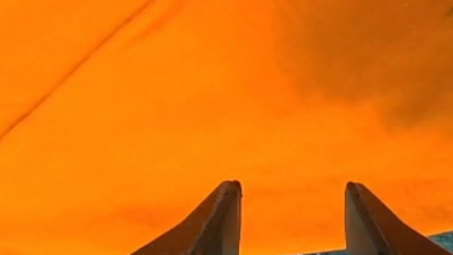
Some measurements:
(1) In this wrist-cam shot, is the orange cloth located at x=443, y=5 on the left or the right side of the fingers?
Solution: right
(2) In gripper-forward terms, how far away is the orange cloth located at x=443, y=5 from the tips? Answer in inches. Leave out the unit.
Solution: 1.2
